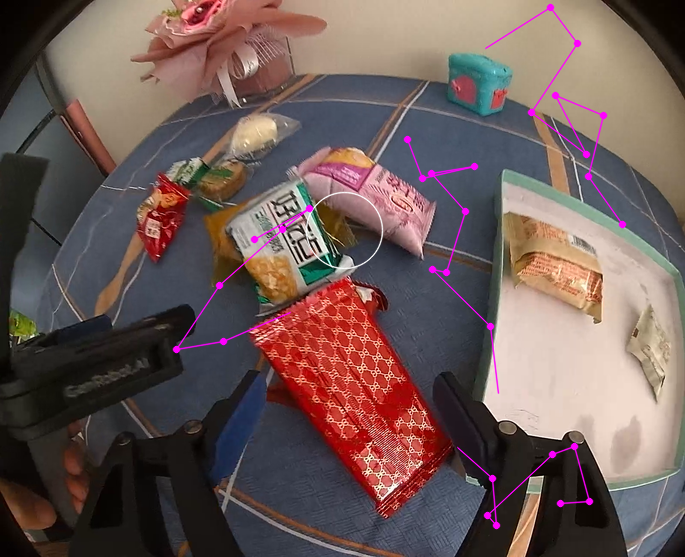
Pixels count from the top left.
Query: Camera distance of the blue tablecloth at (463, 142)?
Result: Maybe 237 millimeters.
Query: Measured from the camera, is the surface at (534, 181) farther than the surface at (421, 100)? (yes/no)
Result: no
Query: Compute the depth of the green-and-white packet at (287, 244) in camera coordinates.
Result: I'd estimate 146 millimeters.
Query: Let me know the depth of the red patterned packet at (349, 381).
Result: It's about 122 millimeters away.
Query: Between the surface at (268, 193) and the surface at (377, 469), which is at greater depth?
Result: The surface at (268, 193) is more distant.
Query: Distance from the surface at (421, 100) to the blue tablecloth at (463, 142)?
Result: About 124 millimeters apart.
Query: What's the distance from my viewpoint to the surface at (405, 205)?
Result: That's 163 millimeters.
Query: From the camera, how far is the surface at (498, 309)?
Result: Depth: 130 millimeters.
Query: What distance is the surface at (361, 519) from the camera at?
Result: Roughly 114 millimeters.
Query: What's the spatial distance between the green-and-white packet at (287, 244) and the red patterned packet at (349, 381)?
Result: It's about 83 millimeters.
